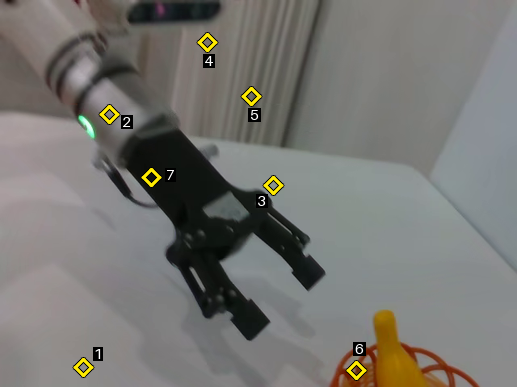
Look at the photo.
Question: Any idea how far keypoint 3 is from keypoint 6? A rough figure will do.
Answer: Roughly 30 cm

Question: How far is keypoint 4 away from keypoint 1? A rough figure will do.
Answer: Roughly 139 cm

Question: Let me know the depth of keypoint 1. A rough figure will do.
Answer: Roughly 33 cm

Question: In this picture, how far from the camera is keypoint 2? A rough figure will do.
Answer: Roughly 32 cm

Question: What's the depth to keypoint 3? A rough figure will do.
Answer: Roughly 61 cm

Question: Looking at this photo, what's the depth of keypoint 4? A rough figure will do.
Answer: Roughly 158 cm

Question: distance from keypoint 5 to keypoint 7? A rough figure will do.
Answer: Roughly 142 cm

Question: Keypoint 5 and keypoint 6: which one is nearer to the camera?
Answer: Keypoint 6

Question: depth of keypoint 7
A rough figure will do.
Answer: Roughly 33 cm

